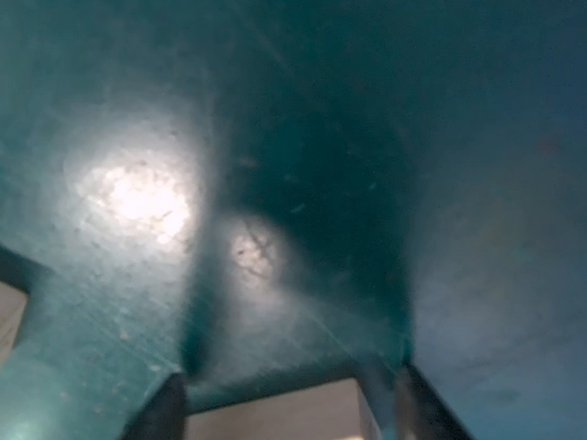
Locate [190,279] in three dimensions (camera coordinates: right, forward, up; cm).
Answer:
(-2.4, 8.4, -1.2)

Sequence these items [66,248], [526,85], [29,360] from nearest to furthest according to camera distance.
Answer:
[526,85], [66,248], [29,360]

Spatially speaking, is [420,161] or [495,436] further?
[495,436]

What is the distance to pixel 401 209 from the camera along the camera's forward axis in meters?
0.07

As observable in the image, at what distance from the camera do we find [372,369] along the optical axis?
0.10 metres

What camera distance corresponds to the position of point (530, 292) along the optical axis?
0.08m

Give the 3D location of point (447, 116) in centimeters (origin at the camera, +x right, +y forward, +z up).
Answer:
(2.7, 6.3, 1.7)

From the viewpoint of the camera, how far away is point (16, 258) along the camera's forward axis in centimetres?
8.2

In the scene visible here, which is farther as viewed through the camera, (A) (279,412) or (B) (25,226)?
(A) (279,412)

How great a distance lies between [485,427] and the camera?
4.24 inches

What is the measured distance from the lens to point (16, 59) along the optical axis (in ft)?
0.20

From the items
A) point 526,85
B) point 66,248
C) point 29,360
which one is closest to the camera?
point 526,85

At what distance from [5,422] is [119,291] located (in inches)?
2.87

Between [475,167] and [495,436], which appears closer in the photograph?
[475,167]

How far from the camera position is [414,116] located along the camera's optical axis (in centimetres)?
6.3

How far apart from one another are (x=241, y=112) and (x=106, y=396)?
0.300ft

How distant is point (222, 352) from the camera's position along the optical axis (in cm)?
9.6

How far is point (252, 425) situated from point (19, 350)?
6.6 centimetres

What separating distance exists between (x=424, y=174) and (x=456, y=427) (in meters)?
0.05

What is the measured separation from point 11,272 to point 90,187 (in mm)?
33

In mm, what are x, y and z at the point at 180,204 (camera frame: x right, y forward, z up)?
(-23, 74, 3)

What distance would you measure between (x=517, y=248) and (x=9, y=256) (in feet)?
0.37

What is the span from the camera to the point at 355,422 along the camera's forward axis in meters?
0.09
